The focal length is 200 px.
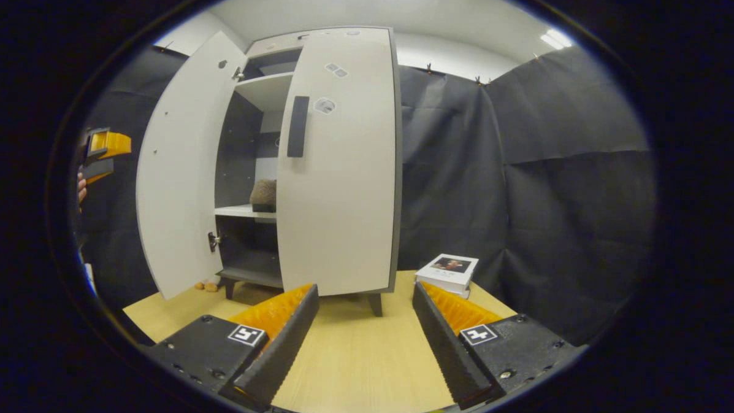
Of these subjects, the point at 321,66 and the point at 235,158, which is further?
the point at 235,158

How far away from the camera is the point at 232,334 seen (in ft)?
0.180

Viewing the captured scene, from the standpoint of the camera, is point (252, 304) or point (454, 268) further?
point (454, 268)

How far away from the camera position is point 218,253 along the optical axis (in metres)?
0.428

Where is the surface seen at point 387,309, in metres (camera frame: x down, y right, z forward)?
(0.354, 0.065, 0.519)

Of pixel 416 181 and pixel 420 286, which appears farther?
pixel 416 181

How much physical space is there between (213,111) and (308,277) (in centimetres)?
56.1

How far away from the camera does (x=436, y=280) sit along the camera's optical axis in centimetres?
56.6

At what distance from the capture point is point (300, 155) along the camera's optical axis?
34.8 centimetres

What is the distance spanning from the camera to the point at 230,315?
0.372 meters

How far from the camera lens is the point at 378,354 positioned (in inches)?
12.57

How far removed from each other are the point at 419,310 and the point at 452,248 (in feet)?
3.230

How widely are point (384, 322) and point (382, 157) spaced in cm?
48.3

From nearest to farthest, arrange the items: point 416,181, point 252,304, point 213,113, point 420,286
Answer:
point 420,286
point 213,113
point 252,304
point 416,181

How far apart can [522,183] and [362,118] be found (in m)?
0.958

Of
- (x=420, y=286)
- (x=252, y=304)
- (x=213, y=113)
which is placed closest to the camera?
(x=420, y=286)

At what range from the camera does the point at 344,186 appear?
1.349 feet

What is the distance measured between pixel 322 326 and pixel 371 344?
142mm

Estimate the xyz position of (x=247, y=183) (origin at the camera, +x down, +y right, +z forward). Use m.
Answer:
(-0.098, -0.434, 0.616)

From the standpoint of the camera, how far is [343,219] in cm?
42.0

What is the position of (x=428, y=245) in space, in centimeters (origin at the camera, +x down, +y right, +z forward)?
(23.2, 32.6, 97.6)

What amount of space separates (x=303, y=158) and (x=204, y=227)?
338 mm

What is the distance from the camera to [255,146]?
25.22 inches
